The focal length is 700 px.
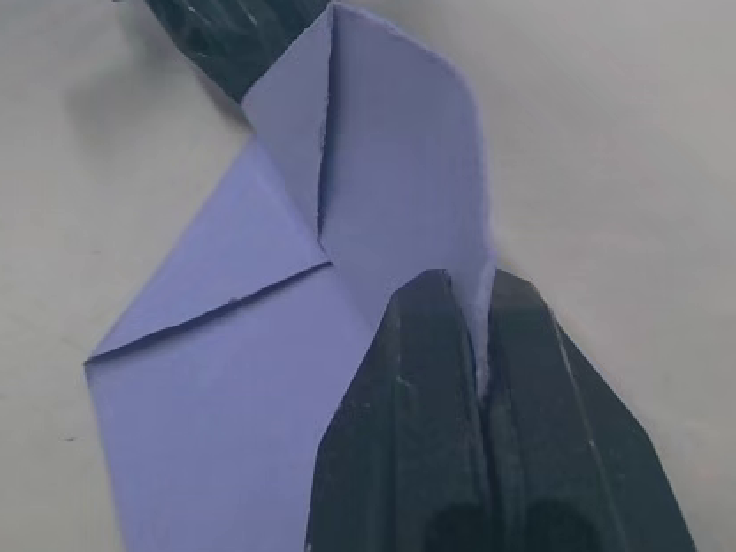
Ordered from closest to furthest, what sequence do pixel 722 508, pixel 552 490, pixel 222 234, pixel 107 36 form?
pixel 552 490 < pixel 722 508 < pixel 222 234 < pixel 107 36

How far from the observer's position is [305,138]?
0.478ft

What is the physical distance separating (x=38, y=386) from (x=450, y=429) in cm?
11.3

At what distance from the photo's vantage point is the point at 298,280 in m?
0.146

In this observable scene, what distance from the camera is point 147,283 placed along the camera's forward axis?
15.6 centimetres

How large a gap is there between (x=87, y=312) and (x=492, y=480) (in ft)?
0.387

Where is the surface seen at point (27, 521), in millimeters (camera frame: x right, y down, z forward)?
(-61, 44, 130)

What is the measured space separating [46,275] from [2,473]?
0.155ft

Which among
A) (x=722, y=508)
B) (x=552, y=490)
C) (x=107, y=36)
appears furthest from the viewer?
(x=107, y=36)

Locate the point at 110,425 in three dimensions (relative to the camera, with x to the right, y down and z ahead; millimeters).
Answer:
(-50, 29, 140)

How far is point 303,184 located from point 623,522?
10.6cm

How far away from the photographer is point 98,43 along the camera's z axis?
0.220 m

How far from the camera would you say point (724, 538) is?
11.1 cm

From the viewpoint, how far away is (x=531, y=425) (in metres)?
0.064

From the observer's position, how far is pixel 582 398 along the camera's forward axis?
0.068 metres

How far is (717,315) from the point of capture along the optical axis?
0.447 ft

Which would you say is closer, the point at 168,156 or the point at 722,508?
the point at 722,508

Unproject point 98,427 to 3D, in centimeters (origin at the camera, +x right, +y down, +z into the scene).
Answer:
(-5.2, 2.9, 13.9)

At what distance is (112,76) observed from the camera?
210mm

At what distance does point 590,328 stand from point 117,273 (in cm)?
10.4

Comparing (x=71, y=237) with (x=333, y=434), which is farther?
(x=71, y=237)

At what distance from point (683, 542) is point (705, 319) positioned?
0.292 feet

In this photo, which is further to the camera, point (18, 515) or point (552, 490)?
point (18, 515)
